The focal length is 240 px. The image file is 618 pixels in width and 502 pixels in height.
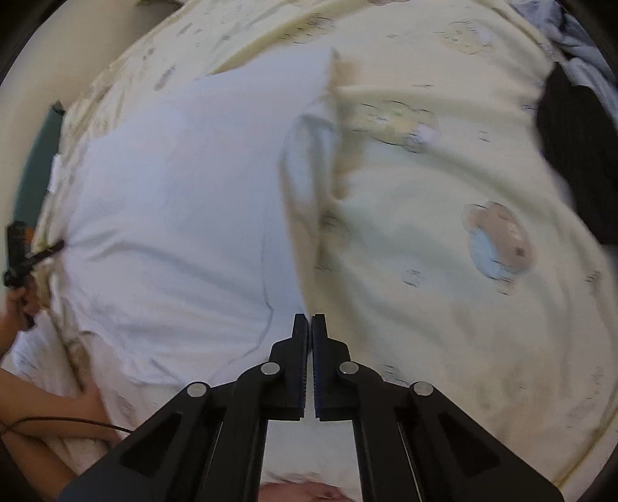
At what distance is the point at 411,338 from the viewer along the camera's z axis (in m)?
0.14

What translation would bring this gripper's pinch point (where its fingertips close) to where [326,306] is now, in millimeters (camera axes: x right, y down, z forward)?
(11, -2, 36)

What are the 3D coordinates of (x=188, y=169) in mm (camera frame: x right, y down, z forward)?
(-134, -97, 226)

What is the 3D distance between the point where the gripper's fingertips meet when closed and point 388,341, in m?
0.06

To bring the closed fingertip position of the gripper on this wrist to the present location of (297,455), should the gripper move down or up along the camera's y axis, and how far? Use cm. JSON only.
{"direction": "down", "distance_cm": 14.0}

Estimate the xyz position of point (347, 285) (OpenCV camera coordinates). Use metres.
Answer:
(0.026, 0.020, 0.159)

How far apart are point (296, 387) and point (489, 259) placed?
13.7 centimetres

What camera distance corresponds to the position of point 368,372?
74mm

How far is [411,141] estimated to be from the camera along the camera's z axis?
14.8cm

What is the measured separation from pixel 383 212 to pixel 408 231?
0.02m

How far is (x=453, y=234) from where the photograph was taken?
131mm

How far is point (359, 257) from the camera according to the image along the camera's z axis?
0.16 m

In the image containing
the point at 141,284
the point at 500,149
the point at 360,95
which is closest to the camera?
the point at 500,149

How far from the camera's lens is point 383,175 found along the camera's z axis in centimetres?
15.2

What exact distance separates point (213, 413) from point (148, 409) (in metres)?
0.28

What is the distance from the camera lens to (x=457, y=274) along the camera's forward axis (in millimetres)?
130

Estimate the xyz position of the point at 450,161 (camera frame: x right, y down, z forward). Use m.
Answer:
(0.100, -0.068, 0.138)

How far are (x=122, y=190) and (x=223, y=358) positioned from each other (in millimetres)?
312

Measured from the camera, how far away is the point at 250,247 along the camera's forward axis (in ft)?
0.62

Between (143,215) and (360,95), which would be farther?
(143,215)

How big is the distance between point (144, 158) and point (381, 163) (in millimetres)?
326

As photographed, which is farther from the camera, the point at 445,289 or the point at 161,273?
the point at 161,273

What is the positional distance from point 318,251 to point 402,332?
8.2cm

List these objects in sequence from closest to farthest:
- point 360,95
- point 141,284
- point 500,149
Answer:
point 500,149 → point 360,95 → point 141,284

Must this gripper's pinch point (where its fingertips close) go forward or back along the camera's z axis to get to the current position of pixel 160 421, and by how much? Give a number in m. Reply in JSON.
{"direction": "back", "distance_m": 0.083}

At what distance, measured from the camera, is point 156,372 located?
21.1 centimetres

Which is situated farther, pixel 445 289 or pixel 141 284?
pixel 141 284
